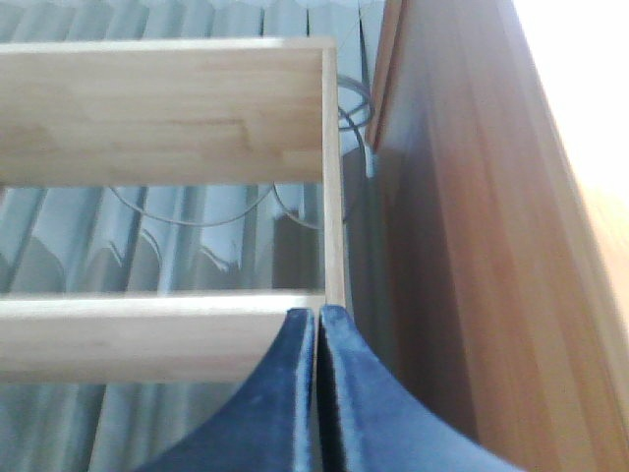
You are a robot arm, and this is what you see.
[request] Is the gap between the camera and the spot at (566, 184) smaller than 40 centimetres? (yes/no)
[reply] Yes
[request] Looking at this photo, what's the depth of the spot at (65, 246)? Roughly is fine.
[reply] Around 93 centimetres
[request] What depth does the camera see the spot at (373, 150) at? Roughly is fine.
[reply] Around 96 centimetres
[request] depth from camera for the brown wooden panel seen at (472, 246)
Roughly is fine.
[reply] Around 47 centimetres
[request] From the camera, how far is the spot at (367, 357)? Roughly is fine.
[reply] Around 9 centimetres
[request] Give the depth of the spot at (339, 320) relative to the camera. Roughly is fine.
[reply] Around 11 centimetres
